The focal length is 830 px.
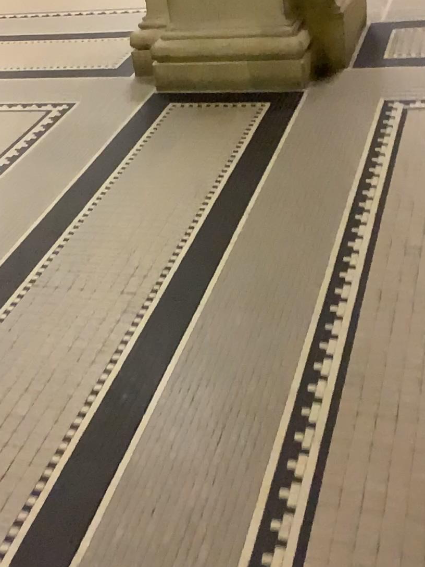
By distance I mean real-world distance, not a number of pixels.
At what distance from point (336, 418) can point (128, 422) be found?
18.8 inches

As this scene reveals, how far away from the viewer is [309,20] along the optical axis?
11.8 feet

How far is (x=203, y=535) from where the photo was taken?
1664mm

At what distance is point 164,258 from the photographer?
253cm

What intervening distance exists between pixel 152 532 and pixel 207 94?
235 centimetres

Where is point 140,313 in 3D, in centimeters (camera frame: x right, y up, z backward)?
(-20, -8, -231)

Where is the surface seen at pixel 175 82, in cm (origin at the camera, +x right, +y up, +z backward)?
(-16, 91, -368)

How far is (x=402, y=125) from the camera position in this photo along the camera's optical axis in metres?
3.12

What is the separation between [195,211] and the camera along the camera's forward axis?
9.02ft

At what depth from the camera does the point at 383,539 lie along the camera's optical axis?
1.62 metres

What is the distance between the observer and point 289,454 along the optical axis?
1.82 meters

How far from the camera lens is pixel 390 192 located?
8.86 feet

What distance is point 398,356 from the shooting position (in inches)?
80.5

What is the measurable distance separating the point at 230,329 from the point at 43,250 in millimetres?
783

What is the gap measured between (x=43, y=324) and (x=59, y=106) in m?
1.72

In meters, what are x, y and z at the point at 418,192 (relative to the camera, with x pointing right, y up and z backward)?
(0.66, 0.30, -2.68)
